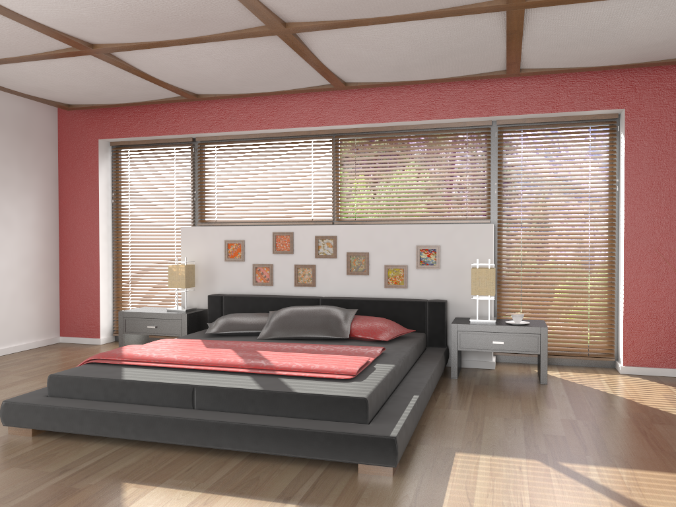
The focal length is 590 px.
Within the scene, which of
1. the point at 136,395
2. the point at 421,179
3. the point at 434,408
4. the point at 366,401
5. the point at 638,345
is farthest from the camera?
the point at 421,179

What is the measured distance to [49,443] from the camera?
3057 mm

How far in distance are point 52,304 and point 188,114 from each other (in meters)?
2.42

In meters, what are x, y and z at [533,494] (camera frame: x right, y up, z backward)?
(0.81, -1.00, -2.43)

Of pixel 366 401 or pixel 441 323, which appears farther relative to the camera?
pixel 441 323

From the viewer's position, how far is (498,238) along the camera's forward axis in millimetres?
5069

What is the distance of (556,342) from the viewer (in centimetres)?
502

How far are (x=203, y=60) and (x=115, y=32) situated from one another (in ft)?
2.24

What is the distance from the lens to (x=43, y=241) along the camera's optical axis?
593cm

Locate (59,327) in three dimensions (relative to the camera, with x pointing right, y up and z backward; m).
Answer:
(-2.92, -0.77, -6.15)

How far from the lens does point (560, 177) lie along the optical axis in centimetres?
498

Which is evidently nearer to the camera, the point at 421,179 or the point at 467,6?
the point at 467,6

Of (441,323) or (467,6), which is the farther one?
(441,323)

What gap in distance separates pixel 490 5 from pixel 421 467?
2474 millimetres

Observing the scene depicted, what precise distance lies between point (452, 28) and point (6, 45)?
2.90 metres

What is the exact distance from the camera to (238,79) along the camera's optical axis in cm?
456

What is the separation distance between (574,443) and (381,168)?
9.97 ft

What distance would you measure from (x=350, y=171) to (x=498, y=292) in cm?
174

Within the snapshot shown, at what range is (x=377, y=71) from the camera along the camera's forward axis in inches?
174

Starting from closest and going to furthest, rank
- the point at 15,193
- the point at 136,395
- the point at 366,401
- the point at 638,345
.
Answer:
the point at 366,401
the point at 136,395
the point at 638,345
the point at 15,193

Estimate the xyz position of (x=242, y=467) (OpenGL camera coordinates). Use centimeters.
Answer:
(-44, -100, -272)

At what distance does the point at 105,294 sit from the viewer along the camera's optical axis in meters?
6.08

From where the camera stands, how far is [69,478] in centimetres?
260
